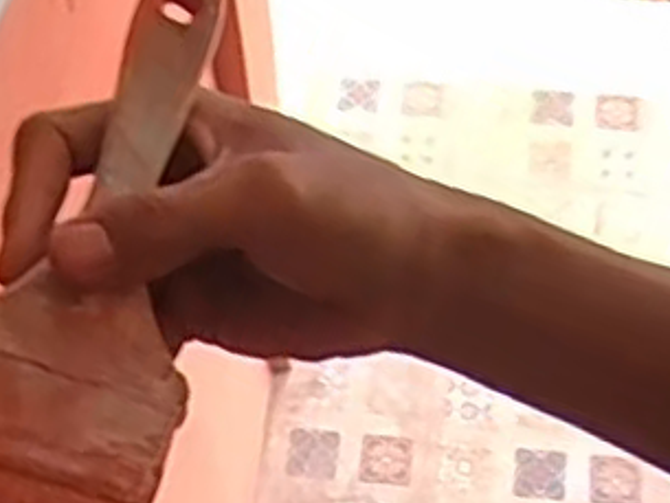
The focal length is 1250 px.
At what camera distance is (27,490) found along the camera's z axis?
0.303m

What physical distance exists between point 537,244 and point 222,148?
0.333ft

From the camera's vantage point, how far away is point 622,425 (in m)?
0.427

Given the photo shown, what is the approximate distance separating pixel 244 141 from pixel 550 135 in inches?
103.89

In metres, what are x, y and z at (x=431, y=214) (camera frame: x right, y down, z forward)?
(0.028, -0.011, 0.363)

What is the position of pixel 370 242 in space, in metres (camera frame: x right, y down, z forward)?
(0.010, -0.002, 0.356)

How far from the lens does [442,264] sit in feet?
1.213

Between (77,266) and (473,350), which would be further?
(473,350)

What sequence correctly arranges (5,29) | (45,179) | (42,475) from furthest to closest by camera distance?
(5,29)
(45,179)
(42,475)

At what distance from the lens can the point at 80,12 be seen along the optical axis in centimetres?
113.3

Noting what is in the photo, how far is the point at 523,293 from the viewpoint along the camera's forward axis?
0.383 meters

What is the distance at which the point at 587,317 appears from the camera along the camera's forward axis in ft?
1.293

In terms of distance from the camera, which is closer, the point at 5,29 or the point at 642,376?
the point at 642,376

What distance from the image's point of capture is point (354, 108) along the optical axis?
292.8cm

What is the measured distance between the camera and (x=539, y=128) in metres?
2.927

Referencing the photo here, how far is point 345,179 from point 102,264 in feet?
0.243

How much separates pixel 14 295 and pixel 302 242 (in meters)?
0.079

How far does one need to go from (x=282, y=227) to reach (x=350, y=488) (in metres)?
2.274

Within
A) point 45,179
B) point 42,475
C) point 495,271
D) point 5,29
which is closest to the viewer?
point 42,475

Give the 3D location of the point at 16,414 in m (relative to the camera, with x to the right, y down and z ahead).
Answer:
(-0.079, 0.040, 0.309)

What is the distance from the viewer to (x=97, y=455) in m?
0.312

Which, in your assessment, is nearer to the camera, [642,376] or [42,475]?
[42,475]

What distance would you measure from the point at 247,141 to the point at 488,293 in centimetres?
8.8
